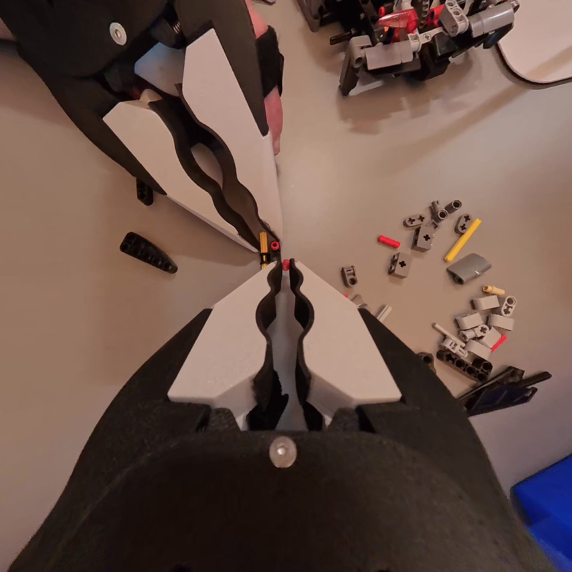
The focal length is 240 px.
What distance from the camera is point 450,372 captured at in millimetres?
165

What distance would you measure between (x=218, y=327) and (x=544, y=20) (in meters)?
0.352

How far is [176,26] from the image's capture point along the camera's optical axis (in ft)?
0.312

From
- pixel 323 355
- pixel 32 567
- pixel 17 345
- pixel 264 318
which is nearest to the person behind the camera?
pixel 32 567

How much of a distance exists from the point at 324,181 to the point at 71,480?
192mm

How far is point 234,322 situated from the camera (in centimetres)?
8.8

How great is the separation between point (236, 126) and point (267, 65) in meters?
0.030

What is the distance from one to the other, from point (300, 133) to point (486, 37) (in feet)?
0.491

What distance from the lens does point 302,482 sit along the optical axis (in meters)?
0.045

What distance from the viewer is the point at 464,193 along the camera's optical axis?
0.182 meters

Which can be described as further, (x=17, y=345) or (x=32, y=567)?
(x=17, y=345)

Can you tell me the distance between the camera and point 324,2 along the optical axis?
0.188 m

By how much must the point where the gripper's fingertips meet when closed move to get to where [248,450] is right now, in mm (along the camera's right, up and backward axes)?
(-8, -49, 103)

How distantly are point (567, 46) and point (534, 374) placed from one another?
0.871 feet

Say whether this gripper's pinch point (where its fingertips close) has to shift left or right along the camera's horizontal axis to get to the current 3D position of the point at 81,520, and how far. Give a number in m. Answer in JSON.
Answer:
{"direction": "left", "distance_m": 0.035}

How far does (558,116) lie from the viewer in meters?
0.192

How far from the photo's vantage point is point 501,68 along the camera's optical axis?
0.645ft

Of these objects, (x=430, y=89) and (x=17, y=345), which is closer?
(x=17, y=345)

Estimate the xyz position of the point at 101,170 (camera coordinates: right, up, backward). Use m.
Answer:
(-0.138, 0.086, -0.179)

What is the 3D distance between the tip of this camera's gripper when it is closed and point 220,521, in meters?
0.125

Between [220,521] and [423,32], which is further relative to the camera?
[423,32]

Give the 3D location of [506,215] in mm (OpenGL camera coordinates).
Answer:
(166, 53, -180)

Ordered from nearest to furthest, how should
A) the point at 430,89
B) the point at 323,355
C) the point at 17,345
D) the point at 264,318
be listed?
the point at 323,355
the point at 264,318
the point at 17,345
the point at 430,89

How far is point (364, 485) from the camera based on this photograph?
0.147 ft

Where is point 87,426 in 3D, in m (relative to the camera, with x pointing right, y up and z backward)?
(-0.129, -0.092, -0.156)

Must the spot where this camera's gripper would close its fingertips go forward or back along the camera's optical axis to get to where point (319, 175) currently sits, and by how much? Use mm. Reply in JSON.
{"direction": "forward", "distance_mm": 30}
